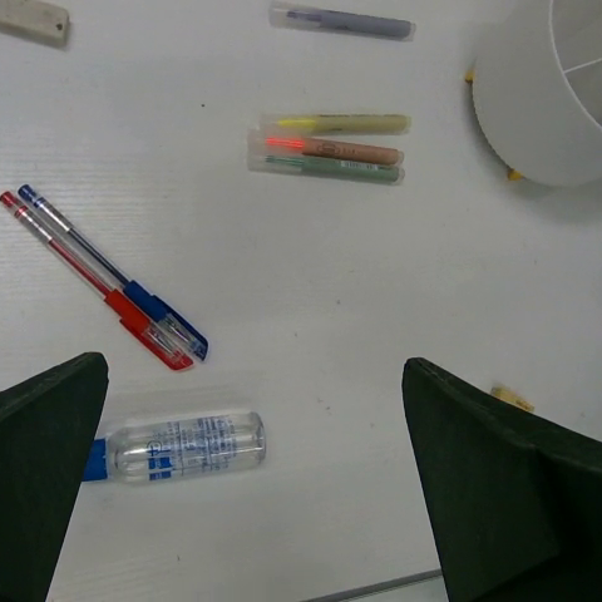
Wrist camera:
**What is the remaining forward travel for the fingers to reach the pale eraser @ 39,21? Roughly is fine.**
0.24 m

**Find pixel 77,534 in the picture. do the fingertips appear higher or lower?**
higher

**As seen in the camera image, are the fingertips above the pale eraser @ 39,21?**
no

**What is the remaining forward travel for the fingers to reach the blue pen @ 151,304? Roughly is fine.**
0.11 m

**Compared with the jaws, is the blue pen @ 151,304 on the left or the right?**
left

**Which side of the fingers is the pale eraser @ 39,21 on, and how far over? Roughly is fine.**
left by 0.14 m

